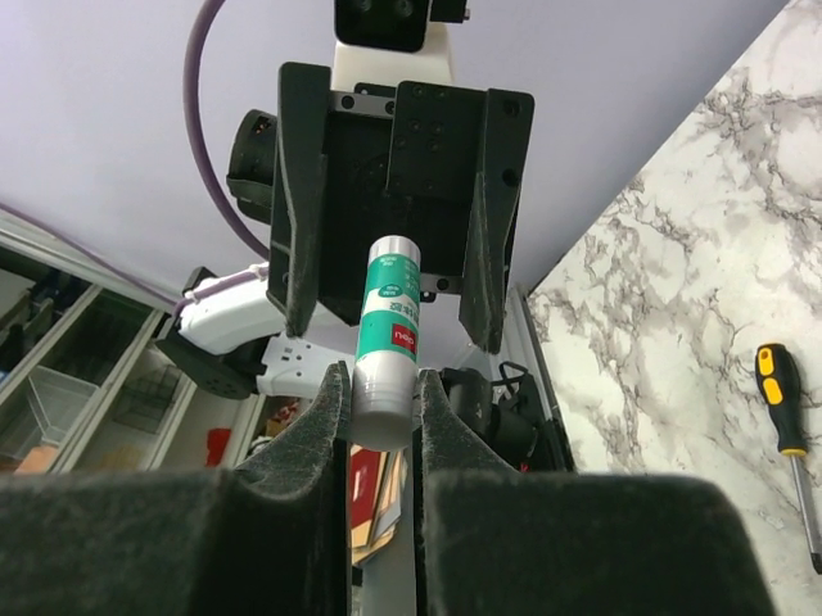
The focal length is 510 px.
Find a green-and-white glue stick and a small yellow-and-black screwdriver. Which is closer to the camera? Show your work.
Green-and-white glue stick: at (389, 322), depth ≈ 15.1 cm
Small yellow-and-black screwdriver: at (782, 424), depth ≈ 35.2 cm
Depths: 15.1 < 35.2
Answer: green-and-white glue stick
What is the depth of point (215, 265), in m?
0.80
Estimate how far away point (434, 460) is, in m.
0.08
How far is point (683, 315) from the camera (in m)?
0.49
